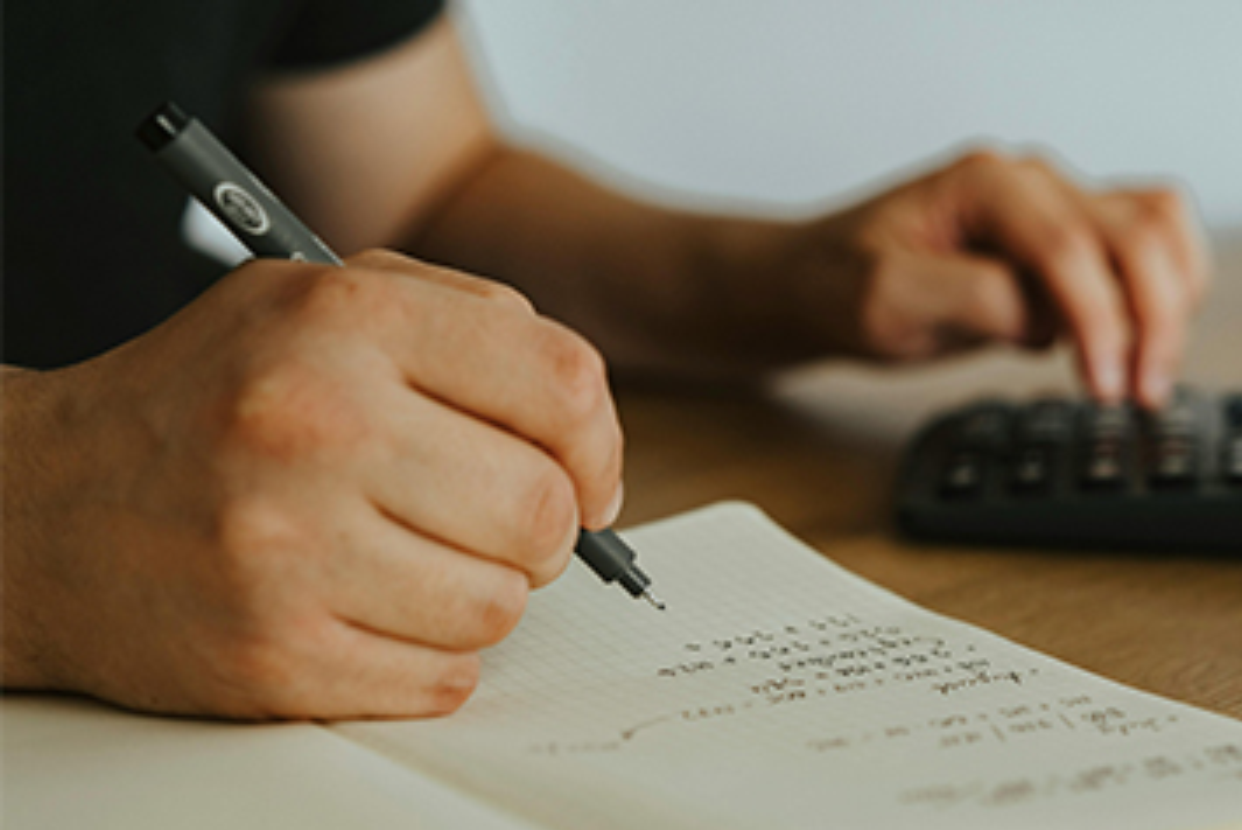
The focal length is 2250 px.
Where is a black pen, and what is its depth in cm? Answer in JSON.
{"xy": [306, 243], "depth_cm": 39.8}
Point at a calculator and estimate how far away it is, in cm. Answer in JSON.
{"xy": [1219, 464], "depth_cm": 48.8}
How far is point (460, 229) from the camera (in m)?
0.702
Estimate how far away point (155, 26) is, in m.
0.584
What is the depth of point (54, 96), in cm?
55.8
